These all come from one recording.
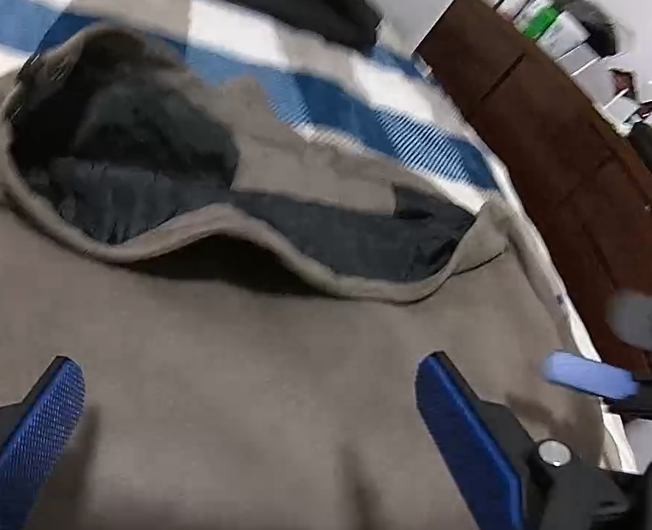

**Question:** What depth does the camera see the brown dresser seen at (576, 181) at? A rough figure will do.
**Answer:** 36 inches

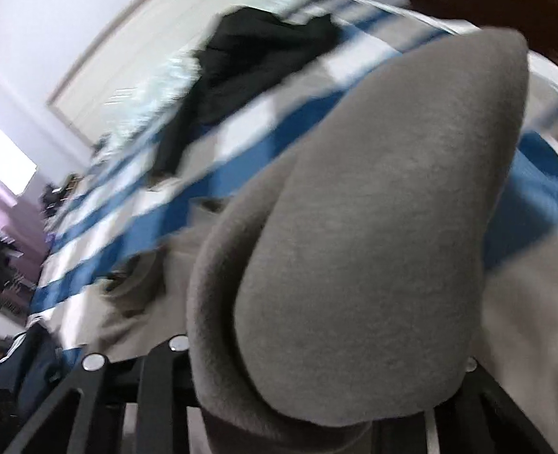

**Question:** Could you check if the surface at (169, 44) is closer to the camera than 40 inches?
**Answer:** no

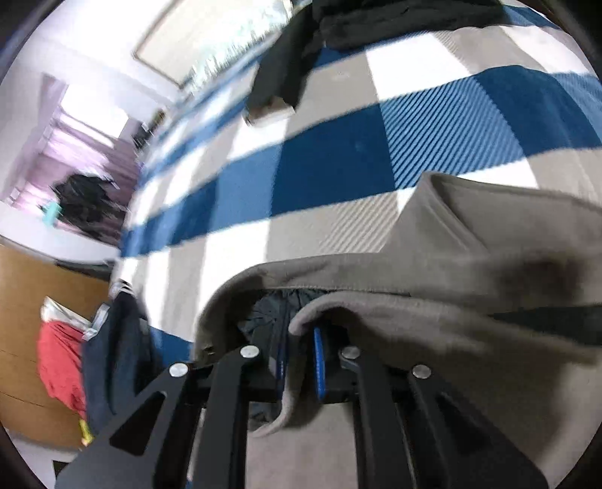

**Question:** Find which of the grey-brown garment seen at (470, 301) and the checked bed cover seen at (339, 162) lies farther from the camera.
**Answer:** the checked bed cover

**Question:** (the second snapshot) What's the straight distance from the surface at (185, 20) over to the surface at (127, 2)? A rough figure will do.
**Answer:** 16 inches

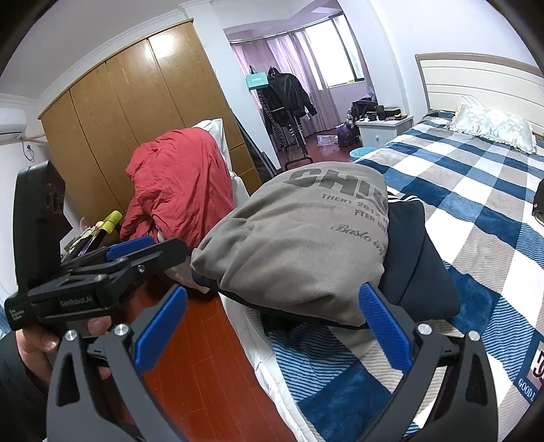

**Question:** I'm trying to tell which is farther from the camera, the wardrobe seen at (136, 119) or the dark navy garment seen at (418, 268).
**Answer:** the wardrobe

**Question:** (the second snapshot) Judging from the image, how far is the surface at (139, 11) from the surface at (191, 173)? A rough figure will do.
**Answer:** 53 inches

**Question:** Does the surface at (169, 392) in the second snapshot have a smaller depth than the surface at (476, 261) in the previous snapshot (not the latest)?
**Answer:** yes

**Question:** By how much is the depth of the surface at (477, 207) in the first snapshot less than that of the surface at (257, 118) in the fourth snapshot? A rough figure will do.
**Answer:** 59 inches

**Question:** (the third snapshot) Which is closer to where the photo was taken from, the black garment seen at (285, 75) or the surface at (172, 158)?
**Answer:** the black garment seen at (285, 75)

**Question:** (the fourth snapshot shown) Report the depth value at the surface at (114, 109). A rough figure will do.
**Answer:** 46 inches

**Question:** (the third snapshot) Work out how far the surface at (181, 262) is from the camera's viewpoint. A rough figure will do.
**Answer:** 17 inches

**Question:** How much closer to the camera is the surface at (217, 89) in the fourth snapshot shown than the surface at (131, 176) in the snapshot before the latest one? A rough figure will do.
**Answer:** 52 inches

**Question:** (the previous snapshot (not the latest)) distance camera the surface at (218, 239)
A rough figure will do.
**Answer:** 15 inches

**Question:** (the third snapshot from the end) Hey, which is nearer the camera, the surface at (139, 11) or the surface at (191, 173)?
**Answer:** the surface at (191, 173)

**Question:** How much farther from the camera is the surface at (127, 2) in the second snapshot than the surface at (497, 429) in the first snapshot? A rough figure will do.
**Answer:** 42 inches

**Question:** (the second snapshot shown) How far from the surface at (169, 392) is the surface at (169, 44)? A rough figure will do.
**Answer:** 72 inches

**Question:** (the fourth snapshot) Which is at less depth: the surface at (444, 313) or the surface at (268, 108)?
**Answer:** the surface at (444, 313)

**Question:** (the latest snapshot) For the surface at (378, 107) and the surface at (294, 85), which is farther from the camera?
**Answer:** the surface at (294, 85)

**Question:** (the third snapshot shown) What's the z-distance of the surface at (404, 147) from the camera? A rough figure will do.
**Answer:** 9 inches

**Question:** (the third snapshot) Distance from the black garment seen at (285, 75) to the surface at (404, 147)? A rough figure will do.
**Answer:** 12 inches

